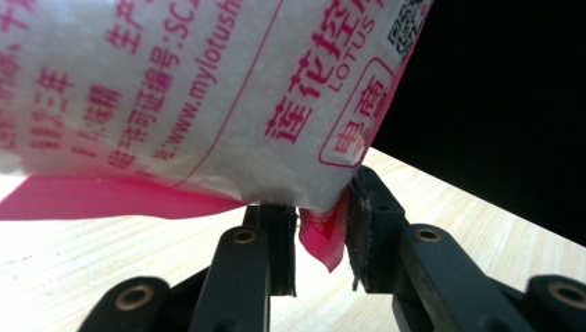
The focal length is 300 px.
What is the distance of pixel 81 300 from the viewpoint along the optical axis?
147mm

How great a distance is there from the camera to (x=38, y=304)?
142 mm

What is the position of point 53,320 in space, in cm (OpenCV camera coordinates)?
(-11.0, 7.1, 13.7)

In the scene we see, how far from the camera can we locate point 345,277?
19.0 cm

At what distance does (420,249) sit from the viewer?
6.7 cm

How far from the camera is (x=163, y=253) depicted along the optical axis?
18.1cm

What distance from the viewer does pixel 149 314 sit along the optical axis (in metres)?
0.052

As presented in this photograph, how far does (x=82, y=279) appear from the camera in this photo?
15.7 centimetres

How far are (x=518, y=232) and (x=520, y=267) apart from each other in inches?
2.23

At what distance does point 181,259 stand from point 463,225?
0.236 metres

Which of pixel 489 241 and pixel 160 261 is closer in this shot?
pixel 160 261

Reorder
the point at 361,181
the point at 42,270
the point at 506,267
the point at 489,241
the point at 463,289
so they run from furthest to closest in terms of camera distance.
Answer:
the point at 489,241
the point at 506,267
the point at 42,270
the point at 361,181
the point at 463,289

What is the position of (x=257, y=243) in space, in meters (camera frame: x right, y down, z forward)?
(-0.008, 0.018, 0.068)

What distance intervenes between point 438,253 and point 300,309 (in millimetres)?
119

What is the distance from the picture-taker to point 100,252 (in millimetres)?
174

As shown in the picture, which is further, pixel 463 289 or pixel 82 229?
pixel 82 229

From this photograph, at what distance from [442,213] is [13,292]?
30.5cm
